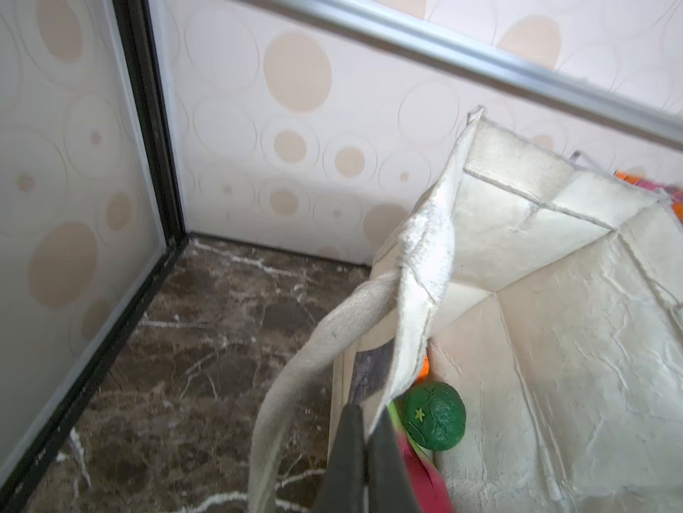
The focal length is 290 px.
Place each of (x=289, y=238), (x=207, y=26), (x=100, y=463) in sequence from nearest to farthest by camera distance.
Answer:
(x=100, y=463), (x=207, y=26), (x=289, y=238)

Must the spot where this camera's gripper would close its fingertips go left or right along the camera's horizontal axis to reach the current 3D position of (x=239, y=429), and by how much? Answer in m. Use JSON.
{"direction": "left", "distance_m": 0.139}

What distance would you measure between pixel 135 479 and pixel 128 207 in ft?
1.216

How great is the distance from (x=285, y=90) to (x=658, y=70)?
601 mm

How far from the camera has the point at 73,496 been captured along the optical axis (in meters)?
0.319

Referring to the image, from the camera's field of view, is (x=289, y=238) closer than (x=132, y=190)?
No

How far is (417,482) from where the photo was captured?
0.224 m

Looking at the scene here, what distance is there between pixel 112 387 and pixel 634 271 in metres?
0.565

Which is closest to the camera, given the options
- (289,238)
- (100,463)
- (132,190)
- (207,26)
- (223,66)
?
(100,463)

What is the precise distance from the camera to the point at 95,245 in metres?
0.440

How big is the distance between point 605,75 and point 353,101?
409mm

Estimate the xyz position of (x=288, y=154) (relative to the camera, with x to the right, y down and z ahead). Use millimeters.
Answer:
(-95, -176, 540)

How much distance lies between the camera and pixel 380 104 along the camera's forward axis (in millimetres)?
479

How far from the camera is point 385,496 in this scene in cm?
5.9

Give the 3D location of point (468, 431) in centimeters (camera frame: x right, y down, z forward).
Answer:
(13.3, 17.1, 28.8)

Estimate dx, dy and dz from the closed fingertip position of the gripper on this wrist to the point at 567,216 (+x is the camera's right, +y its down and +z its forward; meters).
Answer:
(0.149, -0.077, 0.091)

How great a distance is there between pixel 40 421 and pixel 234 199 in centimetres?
40.5

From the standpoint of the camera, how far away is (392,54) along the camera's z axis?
0.434 m

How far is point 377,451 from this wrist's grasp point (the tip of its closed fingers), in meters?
0.024

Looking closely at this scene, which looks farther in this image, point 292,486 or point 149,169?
point 149,169

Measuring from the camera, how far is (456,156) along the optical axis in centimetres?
14.8

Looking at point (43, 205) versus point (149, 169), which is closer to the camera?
point (43, 205)

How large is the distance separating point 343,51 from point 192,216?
1.403 feet

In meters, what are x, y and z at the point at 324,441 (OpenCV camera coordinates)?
(-0.022, 0.238, 0.396)

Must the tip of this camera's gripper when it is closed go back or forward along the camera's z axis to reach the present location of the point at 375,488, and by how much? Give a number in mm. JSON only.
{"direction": "back", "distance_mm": 33}

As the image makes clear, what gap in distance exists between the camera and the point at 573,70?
42.7 cm

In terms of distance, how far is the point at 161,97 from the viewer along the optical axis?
0.474 meters
